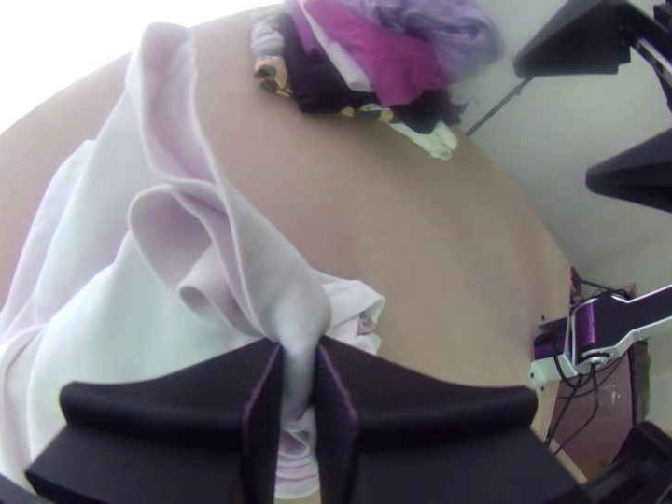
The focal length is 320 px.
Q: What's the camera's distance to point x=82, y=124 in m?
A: about 0.217 m
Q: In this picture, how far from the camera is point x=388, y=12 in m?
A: about 0.277 m
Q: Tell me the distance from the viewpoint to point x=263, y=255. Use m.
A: about 0.098 m
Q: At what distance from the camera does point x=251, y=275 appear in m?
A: about 0.096 m
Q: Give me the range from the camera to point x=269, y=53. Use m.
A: about 0.308 m
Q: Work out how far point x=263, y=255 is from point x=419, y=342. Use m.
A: about 0.237 m
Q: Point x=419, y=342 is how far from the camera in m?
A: about 0.294 m
